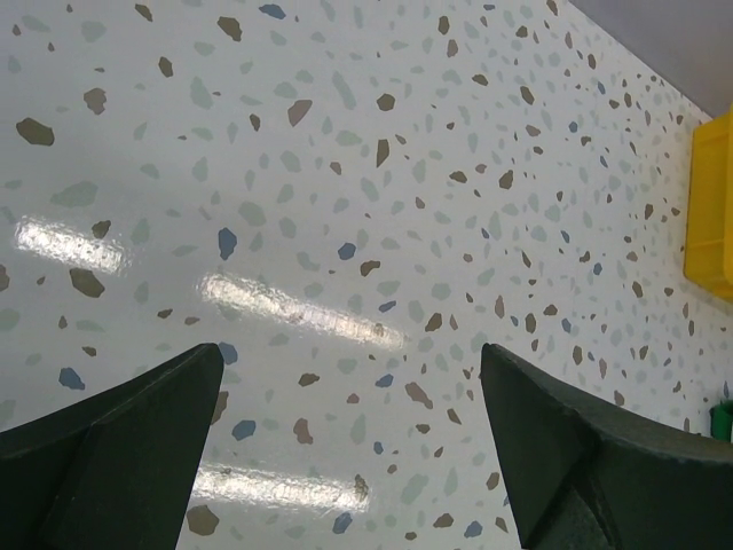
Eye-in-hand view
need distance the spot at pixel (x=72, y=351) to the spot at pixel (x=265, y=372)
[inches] 4.4 inches
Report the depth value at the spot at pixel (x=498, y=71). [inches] 17.3 inches
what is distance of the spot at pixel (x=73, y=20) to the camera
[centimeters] 27.3 centimeters
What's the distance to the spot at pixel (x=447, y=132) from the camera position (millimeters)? 400 millimeters
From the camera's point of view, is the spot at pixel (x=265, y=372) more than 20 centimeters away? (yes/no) yes
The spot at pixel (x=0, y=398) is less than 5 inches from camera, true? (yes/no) no
